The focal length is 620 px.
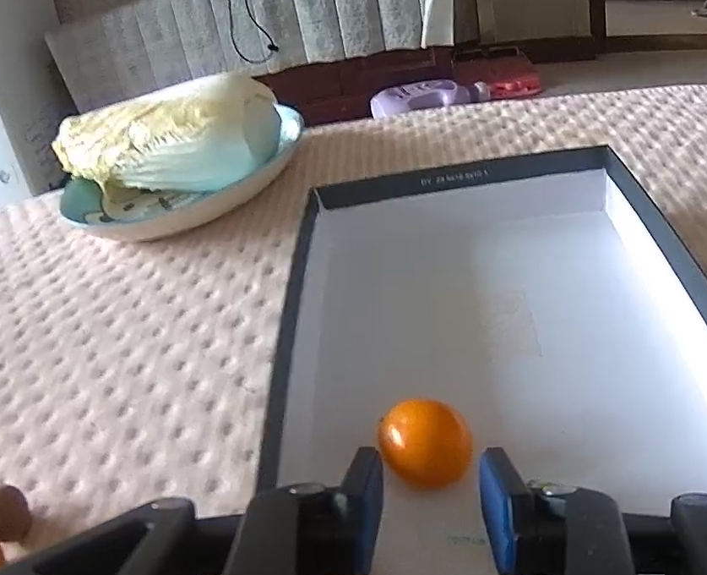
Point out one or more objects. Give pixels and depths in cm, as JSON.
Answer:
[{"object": "orange", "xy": [426, 443], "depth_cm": 20.7}]

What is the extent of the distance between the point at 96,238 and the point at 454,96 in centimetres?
138.8

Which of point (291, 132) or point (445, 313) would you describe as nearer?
point (445, 313)

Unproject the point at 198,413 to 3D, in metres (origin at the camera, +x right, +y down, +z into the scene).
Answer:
(-0.074, 0.058, 0.285)

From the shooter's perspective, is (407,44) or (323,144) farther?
(407,44)

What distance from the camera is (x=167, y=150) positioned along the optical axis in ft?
1.416

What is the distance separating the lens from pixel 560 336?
10.73 inches

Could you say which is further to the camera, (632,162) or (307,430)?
(632,162)

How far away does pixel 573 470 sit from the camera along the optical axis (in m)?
0.214

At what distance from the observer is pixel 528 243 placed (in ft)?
1.088

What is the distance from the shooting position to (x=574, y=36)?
1.999 m

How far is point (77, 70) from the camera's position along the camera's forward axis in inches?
68.79

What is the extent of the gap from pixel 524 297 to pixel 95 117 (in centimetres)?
36.8

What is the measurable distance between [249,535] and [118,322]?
311 mm

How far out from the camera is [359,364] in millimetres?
285

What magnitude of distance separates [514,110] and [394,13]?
1.271 meters

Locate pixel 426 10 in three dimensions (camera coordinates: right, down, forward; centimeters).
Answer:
(18.4, -76.4, 160.4)

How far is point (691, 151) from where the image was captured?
39.4 centimetres
